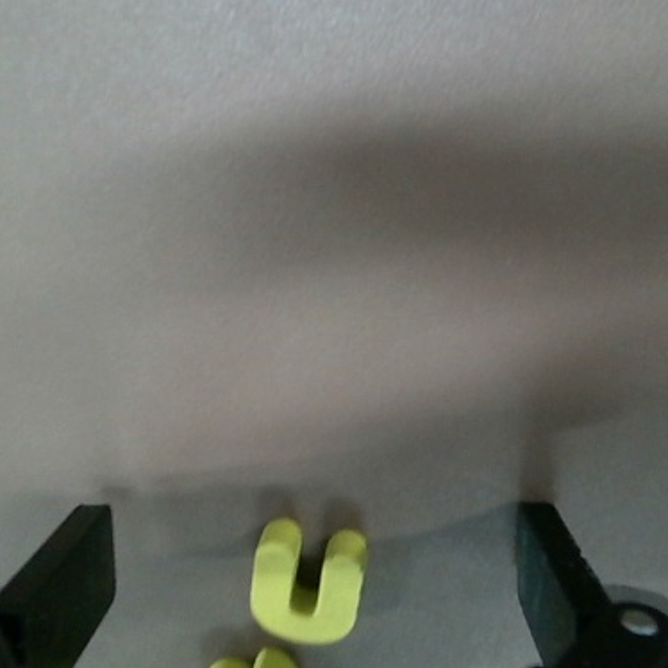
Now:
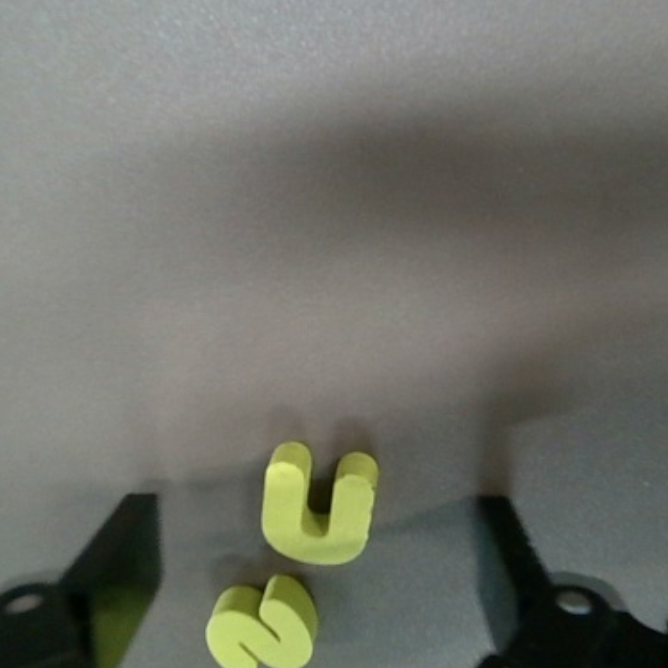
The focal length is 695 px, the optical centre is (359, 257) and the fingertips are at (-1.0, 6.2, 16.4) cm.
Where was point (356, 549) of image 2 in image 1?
[345, 627]
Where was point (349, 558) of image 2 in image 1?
[337, 636]
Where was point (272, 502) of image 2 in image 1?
[261, 580]
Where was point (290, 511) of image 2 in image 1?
[278, 590]
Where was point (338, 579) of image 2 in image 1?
[326, 654]
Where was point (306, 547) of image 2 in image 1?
[294, 625]
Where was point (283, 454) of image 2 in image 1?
[272, 533]
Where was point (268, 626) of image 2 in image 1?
out of view
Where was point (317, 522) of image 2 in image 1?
[306, 600]
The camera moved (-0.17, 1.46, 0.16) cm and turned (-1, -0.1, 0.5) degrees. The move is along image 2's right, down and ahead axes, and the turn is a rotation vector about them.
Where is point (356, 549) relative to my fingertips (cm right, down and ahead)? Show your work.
Match in image 1: (345, 627)
Lens distortion: small
Corrected for the turn = (345, 627) rotated by (1, 0.1, -0.5) degrees = (349, 612)
Shift in y = 612 - 549 = 63 px
Pixels from centre = 612 - 257 = 355 px
Depth = (focal length * move down - pixels from centre * move ahead) / shift = (695 * 1.46 - 355 * 0.16) / 63 = (1014.7 - 56.8) / 63 = 957.9 / 63 = 15.2 cm
Right of the camera = (x - centre x) * depth / focal length = (356 - 359) * 15.2 / 695 = -0.1 cm
Down from the camera = (y - centre y) * depth / focal length = (549 - 257) * 15.2 / 695 = 6.4 cm
From the fingertips = (right, down, depth) - fingertips = (-0.1, 6.4, 15.2) - (-1.0, 6.2, 16.4) = (0.9, 0.2, -1.2) cm
Is that point where the fingertips would close? yes
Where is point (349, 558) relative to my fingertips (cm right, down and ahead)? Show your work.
Match in image 1: (337, 636)
Lens distortion: small
Corrected for the turn = (337, 636) rotated by (1, 0.1, -0.5) degrees = (342, 621)
Shift in y = 621 - 558 = 63 px
Pixels from centre = 621 - 257 = 364 px
Depth = (focal length * move down - pixels from centre * move ahead) / shift = (695 * 1.46 - 364 * 0.16) / 63 = (1014.7 - 58.24) / 63 = 956.46 / 63 = 15.2 cm
Right of the camera = (x - centre x) * depth / focal length = (349 - 359) * 15.2 / 695 = -0.2 cm
Down from the camera = (y - centre y) * depth / focal length = (558 - 257) * 15.2 / 695 = 6.6 cm
From the fingertips = (right, down, depth) - fingertips = (-0.2, 6.6, 15.2) - (-1.0, 6.2, 16.4) = (0.8, 0.4, -1.2) cm
Is that point where the fingertips would close? yes
